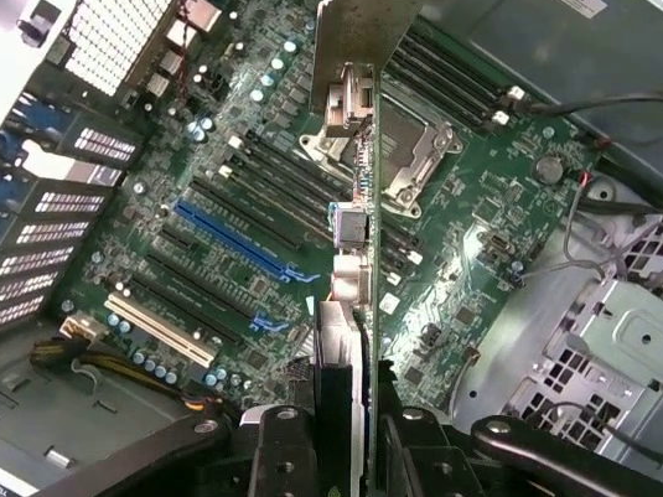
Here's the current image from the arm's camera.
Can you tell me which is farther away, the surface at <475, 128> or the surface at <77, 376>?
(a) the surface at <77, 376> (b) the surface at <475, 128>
b
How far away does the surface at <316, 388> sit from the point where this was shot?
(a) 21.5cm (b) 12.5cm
b
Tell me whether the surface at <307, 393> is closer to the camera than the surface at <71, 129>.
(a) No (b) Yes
b
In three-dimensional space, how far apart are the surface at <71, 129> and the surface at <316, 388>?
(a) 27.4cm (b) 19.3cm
b
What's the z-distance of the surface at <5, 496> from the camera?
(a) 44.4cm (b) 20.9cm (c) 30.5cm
b
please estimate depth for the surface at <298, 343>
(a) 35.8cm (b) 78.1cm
a
